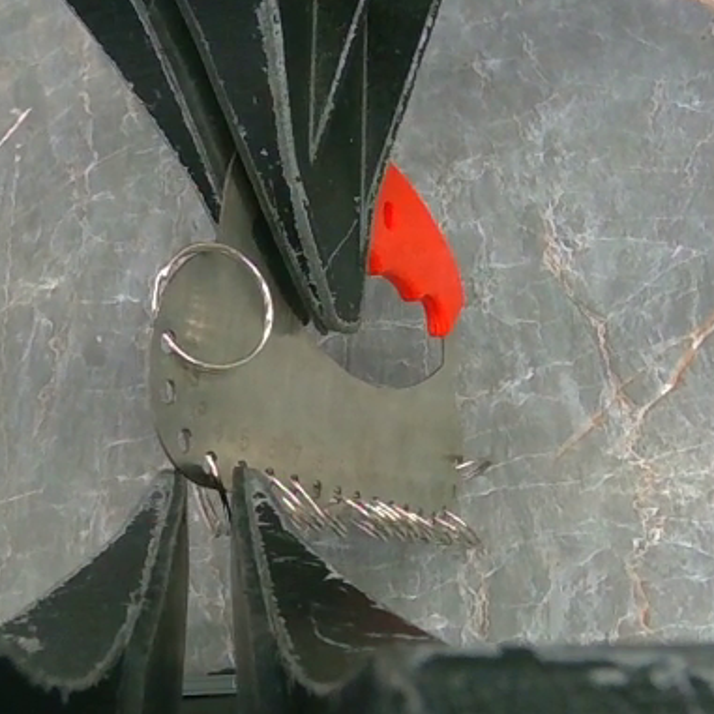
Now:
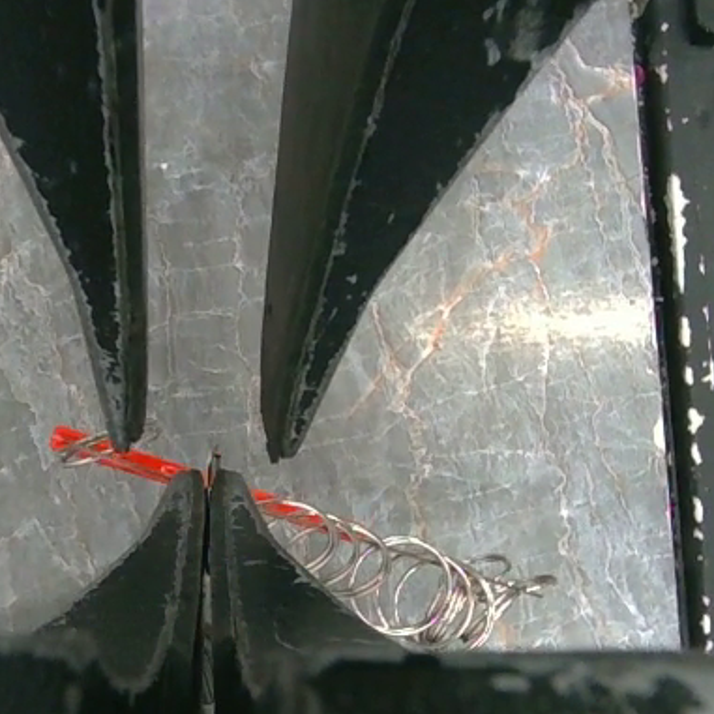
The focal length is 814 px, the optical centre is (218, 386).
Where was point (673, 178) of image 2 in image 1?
out of view
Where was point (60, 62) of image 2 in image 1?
moved
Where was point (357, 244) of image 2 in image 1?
moved
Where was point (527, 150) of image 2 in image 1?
out of view
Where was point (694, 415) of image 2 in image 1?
out of view
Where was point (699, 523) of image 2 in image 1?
out of view
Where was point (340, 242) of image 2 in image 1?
moved
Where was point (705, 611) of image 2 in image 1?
out of view
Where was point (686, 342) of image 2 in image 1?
out of view
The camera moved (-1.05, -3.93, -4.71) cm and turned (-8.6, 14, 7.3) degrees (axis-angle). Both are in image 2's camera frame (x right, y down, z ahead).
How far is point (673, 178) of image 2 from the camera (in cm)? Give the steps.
Same point in image 1: out of view, so can't triangulate
Estimated depth ≈ 31.2 cm
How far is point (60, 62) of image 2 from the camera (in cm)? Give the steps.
Same point in image 1: it moved, so can't triangulate
Estimated depth ≈ 7.5 cm
